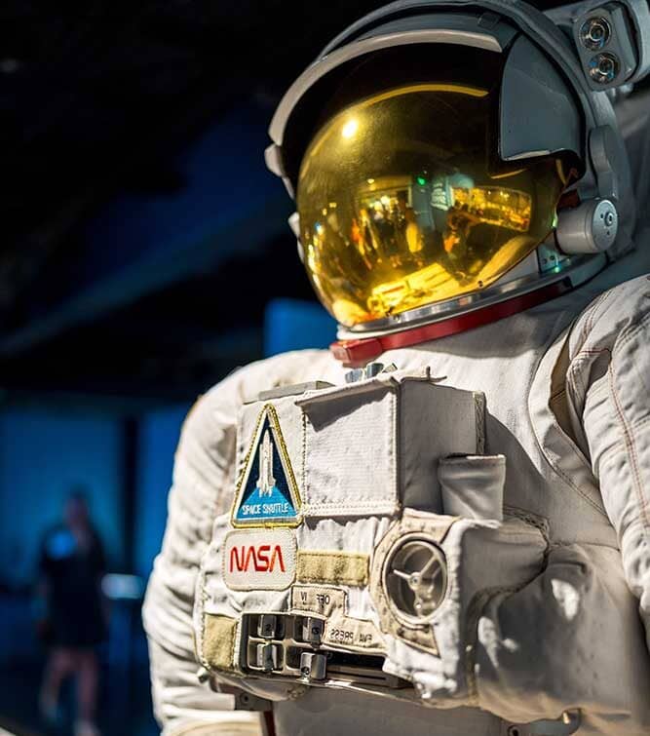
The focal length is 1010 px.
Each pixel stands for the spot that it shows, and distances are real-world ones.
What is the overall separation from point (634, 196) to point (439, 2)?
31 cm

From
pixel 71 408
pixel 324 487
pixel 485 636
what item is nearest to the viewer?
pixel 485 636

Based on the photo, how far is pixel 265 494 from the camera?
1.08 meters

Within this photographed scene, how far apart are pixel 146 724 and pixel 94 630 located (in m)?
0.43

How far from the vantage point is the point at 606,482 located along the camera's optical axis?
35.4 inches

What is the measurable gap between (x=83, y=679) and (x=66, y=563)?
0.48 metres

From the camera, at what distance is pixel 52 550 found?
14.2ft

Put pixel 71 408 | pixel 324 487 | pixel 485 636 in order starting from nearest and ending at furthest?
pixel 485 636, pixel 324 487, pixel 71 408

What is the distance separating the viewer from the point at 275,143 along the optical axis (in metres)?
1.27

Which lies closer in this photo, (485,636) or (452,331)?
(485,636)

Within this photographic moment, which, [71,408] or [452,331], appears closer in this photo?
[452,331]

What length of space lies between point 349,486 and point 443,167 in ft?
1.15

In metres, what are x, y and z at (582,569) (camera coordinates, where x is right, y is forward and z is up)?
(0.23, 0.88, -0.18)

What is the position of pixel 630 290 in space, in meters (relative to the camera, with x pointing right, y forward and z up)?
(0.28, 0.94, 0.07)

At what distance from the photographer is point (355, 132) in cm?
112

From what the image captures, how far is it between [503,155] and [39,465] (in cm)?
744

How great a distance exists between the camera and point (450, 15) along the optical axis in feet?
3.53

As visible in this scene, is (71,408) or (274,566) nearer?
(274,566)

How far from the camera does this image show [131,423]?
8148 mm

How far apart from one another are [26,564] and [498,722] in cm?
754

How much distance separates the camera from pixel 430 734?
0.99 metres

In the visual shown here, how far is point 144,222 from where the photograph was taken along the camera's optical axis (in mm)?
3578

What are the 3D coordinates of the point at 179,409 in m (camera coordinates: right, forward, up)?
(-1.06, 7.38, -0.31)
